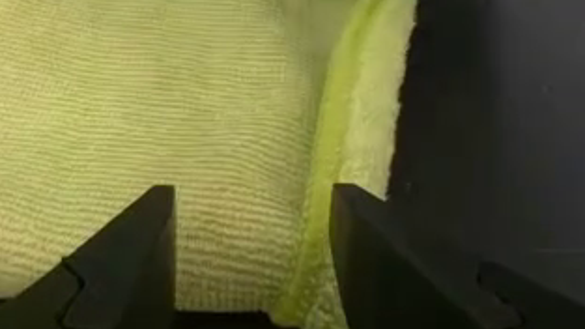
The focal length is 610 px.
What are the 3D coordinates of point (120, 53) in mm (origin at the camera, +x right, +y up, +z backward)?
(-49, 31, -165)

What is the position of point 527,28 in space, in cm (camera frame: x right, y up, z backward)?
(6.9, 4.1, -18.8)

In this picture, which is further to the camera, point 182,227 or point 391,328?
point 182,227

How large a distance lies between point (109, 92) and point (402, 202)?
0.262 feet

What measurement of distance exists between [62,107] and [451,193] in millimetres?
101

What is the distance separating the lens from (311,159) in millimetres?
147

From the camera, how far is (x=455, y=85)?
0.173 m

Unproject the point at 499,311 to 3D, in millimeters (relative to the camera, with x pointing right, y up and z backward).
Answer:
(21, -15, -68)

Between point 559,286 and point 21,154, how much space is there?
127mm

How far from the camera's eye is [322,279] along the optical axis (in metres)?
0.132

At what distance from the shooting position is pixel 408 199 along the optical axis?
0.496 feet

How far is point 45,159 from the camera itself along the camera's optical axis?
143 millimetres

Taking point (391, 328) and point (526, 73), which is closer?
point (391, 328)

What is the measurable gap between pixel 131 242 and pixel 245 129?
2.89 inches

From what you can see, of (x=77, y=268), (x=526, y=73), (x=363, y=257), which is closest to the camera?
(x=77, y=268)

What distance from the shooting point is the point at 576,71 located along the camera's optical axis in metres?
0.179

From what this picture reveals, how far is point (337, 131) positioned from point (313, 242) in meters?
0.027

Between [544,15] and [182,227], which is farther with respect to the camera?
[544,15]

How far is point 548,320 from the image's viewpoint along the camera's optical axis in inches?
2.63

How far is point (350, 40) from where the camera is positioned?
15.7 cm

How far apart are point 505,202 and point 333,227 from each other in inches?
2.42

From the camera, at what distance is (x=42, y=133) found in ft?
0.486

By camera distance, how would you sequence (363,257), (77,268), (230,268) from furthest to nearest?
(230,268), (363,257), (77,268)
